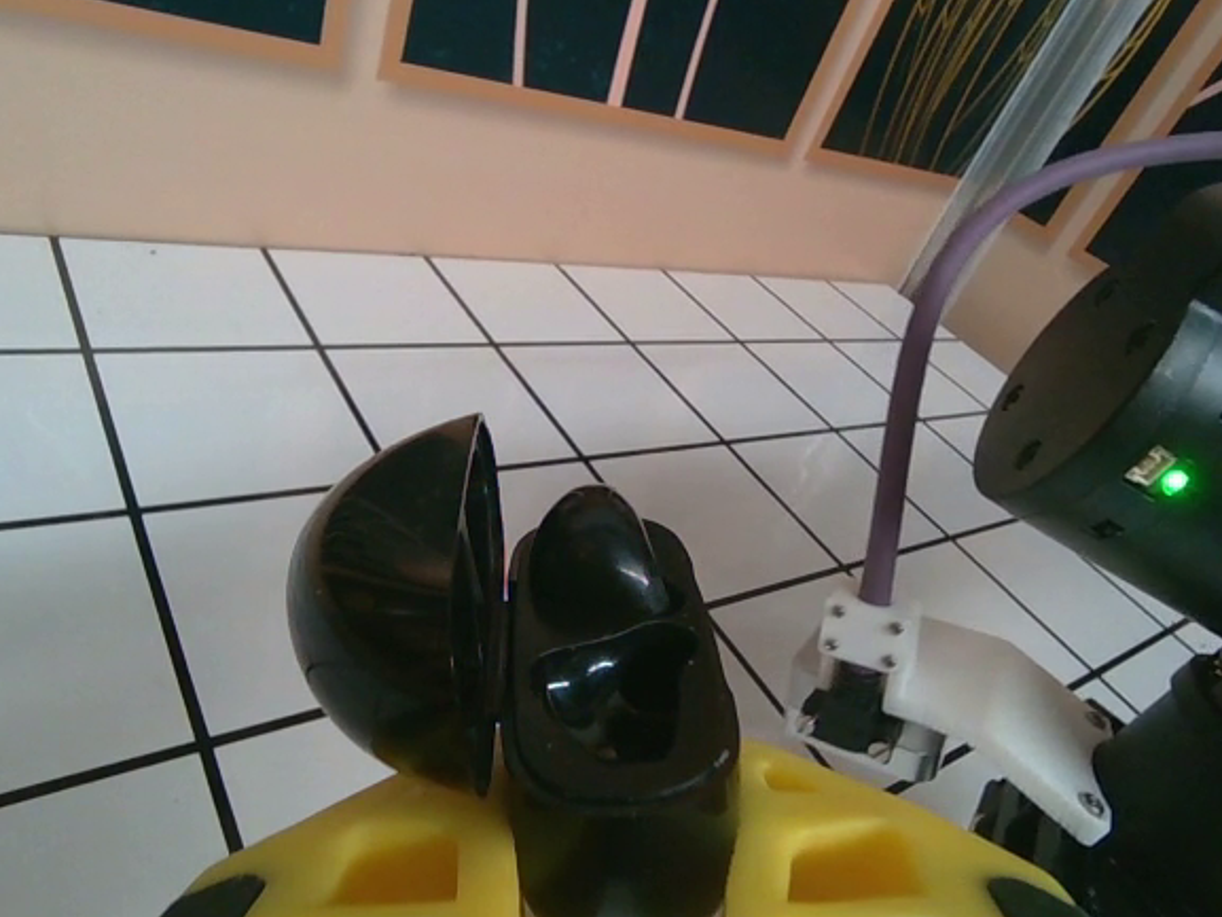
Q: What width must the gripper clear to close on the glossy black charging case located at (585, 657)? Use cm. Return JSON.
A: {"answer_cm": 4.6}
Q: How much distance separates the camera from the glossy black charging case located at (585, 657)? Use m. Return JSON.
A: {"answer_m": 0.076}
